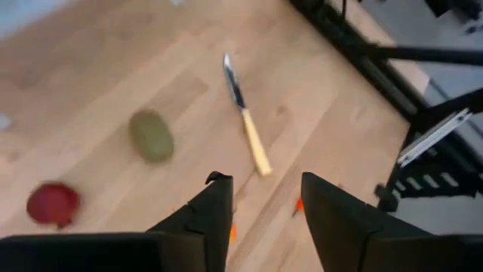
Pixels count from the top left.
How far does the kiwi near x=151, y=135 extend at its longest? Roughly is fine. Say it as you would aloud.
three inches
1 inch of clearance, enough for the kiwi near x=151, y=135? Reply YES or NO.
NO
Tell me the distance from the camera to the kiwi near x=151, y=135. Roughly is fine. Say it as you would aloud.
twelve inches
